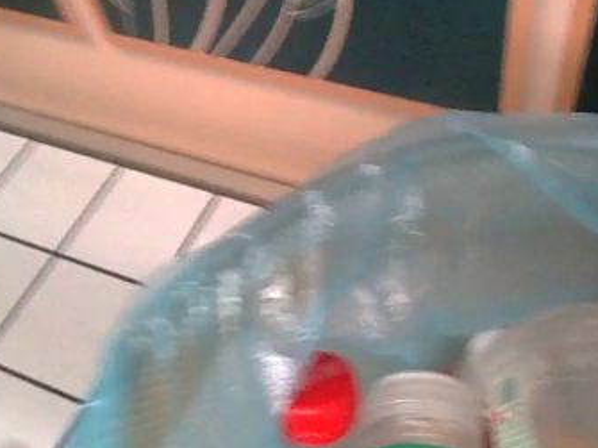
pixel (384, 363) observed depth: 24.3 cm
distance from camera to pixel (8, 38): 63.5 cm
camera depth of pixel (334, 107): 51.3 cm
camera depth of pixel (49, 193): 63.1 cm
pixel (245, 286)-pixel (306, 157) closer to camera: pixel (245, 286)
